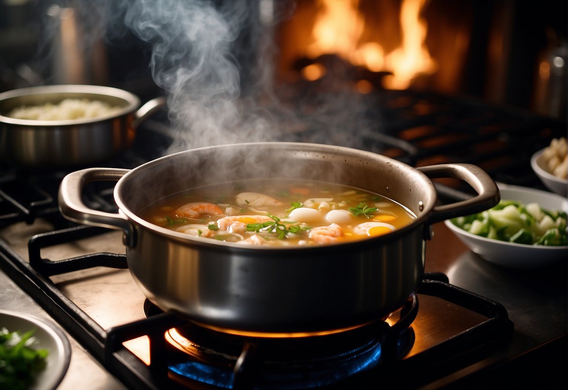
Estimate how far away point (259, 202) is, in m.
1.30
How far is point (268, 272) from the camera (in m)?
1.07
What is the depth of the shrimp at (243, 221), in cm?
121.9
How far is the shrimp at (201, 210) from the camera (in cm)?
126.4
